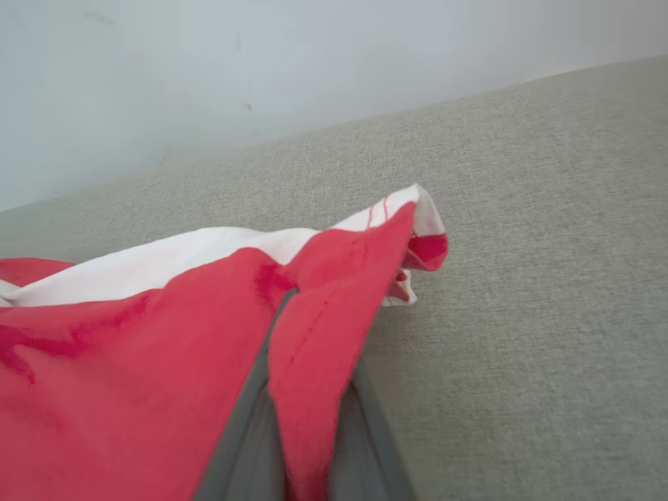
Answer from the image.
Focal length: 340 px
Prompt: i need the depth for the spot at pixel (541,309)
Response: 0.159 meters from the camera.

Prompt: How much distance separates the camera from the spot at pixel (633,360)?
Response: Around 0.138 meters.

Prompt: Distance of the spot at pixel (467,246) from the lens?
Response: 0.188 meters.

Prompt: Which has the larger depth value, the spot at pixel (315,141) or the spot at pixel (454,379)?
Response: The spot at pixel (315,141), I'd say.

